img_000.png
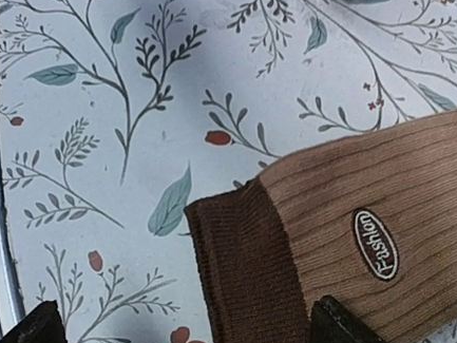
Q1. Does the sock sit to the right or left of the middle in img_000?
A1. Right

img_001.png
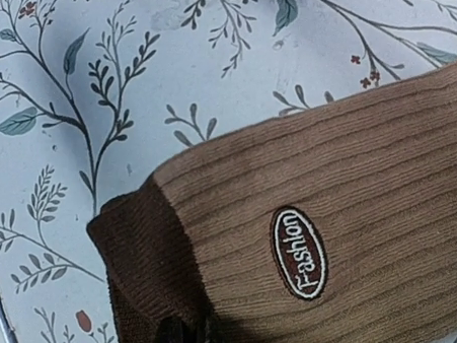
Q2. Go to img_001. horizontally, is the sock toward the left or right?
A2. Right

